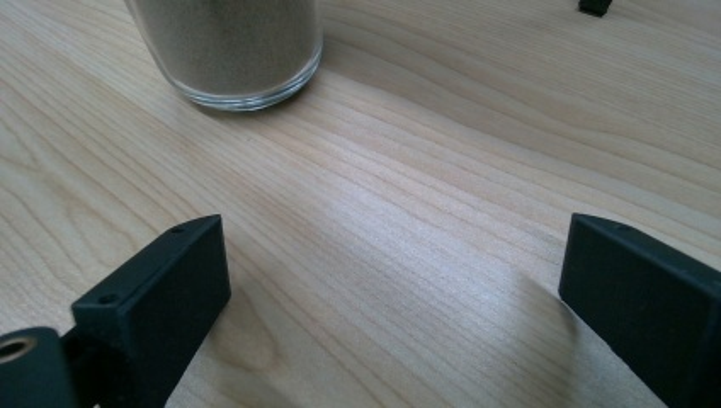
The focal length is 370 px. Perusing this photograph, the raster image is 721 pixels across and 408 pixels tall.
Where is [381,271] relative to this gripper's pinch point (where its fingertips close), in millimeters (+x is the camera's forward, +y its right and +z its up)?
(17, -1, -17)

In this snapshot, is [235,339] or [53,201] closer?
[235,339]

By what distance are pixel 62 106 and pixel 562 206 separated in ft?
0.75

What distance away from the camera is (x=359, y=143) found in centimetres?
16.3

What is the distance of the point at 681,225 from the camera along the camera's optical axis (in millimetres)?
143

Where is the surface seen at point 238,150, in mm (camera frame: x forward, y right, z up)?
(160, -52, 23)

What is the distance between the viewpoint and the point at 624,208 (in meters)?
0.15

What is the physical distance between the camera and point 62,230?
137 millimetres

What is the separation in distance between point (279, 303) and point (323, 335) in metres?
0.02

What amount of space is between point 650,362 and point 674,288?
0.02 meters

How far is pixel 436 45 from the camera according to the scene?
204 mm

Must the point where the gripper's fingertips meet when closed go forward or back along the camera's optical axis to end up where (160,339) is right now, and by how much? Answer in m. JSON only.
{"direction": "back", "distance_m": 0.046}

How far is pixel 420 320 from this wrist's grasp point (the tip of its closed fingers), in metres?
0.03

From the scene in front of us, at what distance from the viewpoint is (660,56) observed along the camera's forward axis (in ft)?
0.67

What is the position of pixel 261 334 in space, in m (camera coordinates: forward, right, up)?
(0.117, -0.031, -0.041)

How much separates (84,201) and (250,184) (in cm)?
6.5

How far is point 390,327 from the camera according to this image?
11.9 cm

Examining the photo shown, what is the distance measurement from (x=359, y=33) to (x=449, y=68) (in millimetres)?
57

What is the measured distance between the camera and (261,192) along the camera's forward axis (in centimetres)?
14.7

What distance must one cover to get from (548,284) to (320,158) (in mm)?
99

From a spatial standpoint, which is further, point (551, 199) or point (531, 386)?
point (551, 199)

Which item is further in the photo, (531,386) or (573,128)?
(573,128)

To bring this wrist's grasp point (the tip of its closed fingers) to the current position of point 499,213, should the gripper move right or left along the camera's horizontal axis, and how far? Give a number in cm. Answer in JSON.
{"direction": "right", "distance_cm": 4.5}

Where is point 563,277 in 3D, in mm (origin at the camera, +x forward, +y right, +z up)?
(99, 55, -20)

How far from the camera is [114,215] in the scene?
0.14 metres
